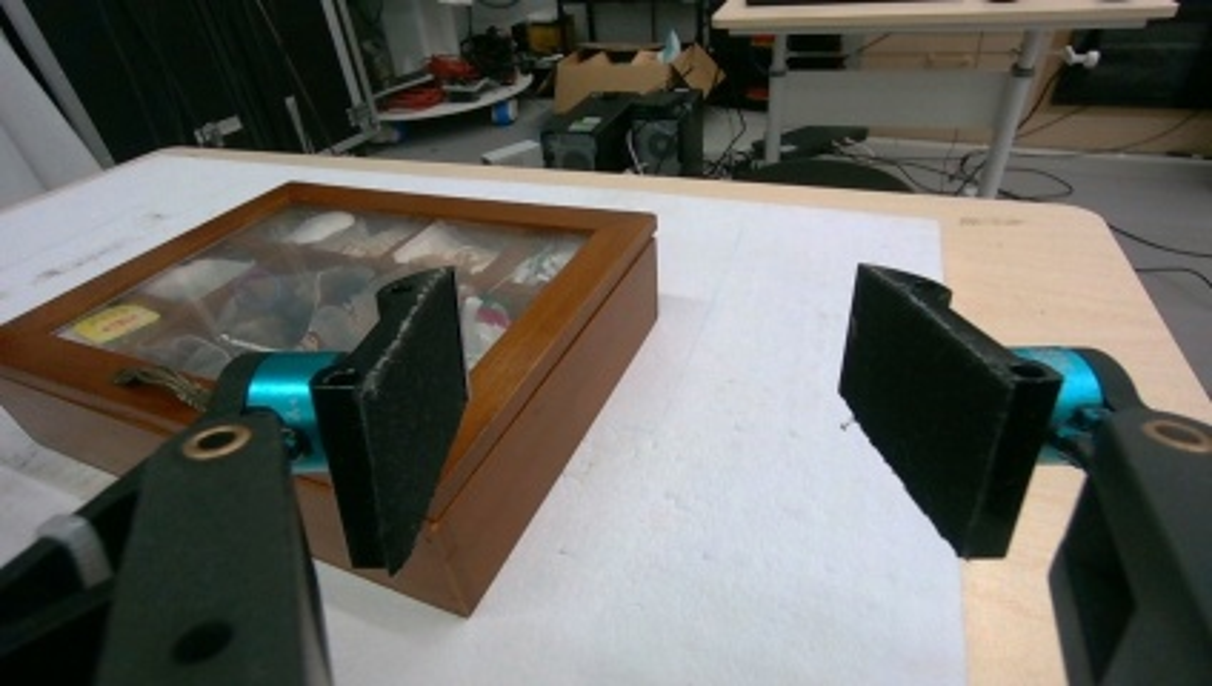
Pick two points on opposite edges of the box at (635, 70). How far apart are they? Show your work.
True size ≈ 64.8 cm
Opposite edges: (557, 80), (713, 62)
Size in the image = √((713 − 557)² + (80 − 62)²) = 157 px
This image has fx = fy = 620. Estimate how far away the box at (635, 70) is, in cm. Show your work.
Depth = focal length × true size / size in the image = 620 × 64.8 / 157 = 255.9 cm
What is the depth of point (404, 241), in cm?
34.0
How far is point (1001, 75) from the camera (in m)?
1.521
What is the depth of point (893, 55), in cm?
207.2
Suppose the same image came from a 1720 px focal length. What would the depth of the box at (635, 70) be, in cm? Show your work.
Depth = focal length × true size / size in the image = 1720 × 64.8 / 157 = 709.9 cm
